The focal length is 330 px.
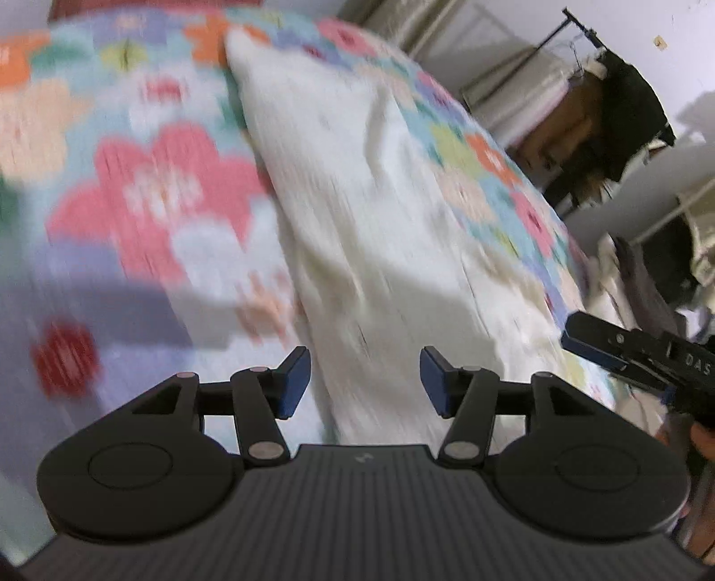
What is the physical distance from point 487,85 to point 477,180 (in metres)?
0.80

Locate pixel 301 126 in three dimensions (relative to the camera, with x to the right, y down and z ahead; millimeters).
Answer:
(-60, -150, 306)

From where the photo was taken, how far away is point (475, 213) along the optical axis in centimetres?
48.2

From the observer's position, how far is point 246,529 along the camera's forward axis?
3.9 centimetres

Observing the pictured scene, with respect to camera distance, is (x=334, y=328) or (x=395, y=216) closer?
(x=334, y=328)

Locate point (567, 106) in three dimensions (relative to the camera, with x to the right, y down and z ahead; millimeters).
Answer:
(690, -573, 856)

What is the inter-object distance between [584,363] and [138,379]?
62.5cm

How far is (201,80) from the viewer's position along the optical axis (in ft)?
0.96

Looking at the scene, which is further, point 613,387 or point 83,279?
point 613,387

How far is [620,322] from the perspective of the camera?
58.8 cm

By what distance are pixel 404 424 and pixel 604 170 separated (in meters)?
1.16

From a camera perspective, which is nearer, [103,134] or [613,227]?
[103,134]

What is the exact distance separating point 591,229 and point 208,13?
4.819 ft

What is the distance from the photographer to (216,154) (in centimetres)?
25.7

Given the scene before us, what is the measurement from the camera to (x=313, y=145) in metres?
0.30

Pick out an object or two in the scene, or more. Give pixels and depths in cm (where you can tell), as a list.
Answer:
- cream-white crumpled cloth garment (370, 214): 30.6 cm
- black metal rack (587, 32)

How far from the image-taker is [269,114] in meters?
0.29

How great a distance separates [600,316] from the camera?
601 millimetres
